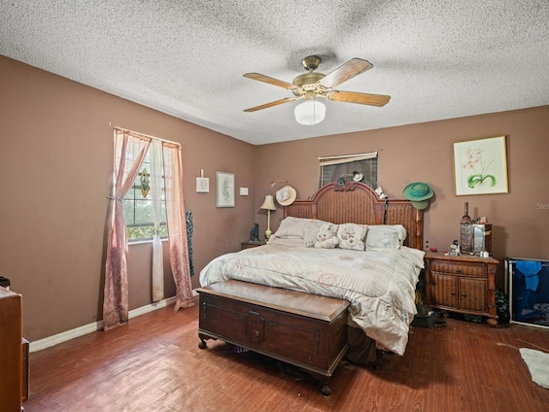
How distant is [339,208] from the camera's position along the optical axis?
4.49 metres

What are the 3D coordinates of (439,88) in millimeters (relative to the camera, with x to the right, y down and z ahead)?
(1698, -1210, 2923)

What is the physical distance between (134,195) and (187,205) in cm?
74

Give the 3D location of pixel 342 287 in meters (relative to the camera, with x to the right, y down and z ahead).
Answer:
(0.57, 0.68, 2.33)

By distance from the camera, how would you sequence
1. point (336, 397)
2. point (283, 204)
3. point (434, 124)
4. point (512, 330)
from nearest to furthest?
point (336, 397) → point (512, 330) → point (434, 124) → point (283, 204)

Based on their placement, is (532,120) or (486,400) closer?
(486,400)

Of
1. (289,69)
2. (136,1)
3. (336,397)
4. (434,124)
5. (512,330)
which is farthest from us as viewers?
(434,124)

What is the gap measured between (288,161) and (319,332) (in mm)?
3564

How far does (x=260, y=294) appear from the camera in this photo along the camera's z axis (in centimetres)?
237

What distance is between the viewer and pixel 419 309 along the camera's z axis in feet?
10.5

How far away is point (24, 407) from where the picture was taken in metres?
1.71

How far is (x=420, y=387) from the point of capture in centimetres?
206

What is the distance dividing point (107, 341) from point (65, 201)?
4.68 feet

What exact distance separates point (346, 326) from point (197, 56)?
255 cm

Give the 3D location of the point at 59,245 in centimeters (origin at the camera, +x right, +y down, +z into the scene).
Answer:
(-207, 38, 253)

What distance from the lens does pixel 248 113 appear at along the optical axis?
359cm

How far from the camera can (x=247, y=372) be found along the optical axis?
2.18 m

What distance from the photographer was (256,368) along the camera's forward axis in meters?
2.25

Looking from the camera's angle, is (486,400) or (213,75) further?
(213,75)

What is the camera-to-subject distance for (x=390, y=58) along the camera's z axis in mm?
2320

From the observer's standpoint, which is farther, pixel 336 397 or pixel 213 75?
pixel 213 75

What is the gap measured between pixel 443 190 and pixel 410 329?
197 centimetres

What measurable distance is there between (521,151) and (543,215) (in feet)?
2.66
